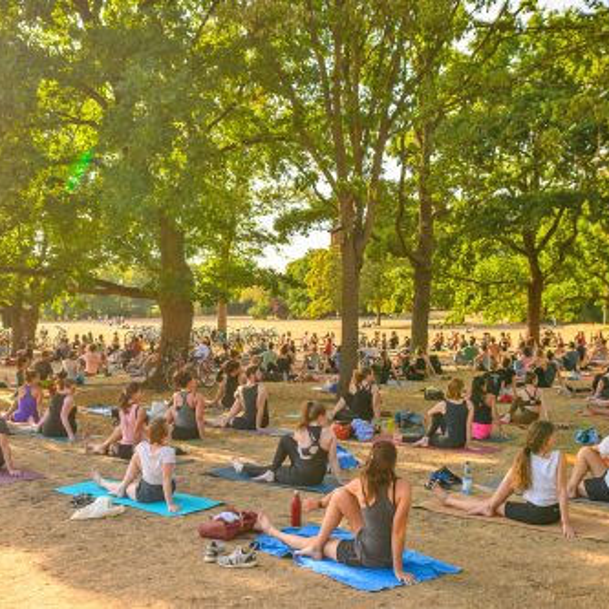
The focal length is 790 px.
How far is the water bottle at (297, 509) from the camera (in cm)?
846.1
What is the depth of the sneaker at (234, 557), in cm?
723.0
